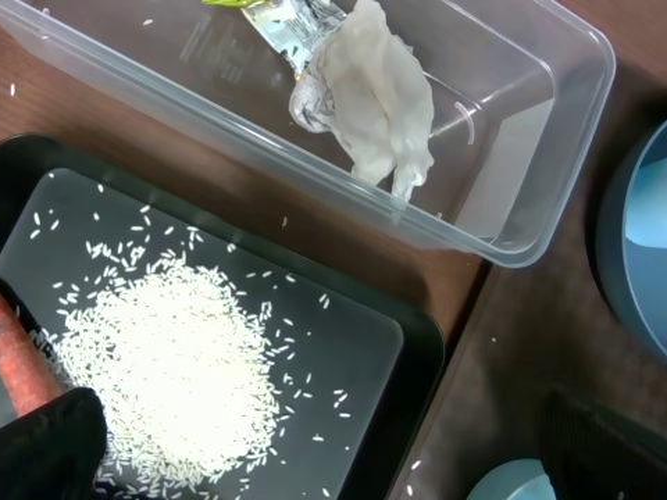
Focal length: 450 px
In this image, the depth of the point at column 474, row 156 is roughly thirty-two centimetres.
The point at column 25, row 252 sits twenty-five centimetres from the camera.
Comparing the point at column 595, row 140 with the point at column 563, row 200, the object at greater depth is the point at column 595, row 140.
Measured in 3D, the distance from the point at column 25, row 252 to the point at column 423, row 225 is twenty-three centimetres.
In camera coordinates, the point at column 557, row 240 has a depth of thirty-three centimetres.
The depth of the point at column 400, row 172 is twenty-six centimetres.
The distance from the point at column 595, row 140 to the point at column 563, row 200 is sixteen centimetres.
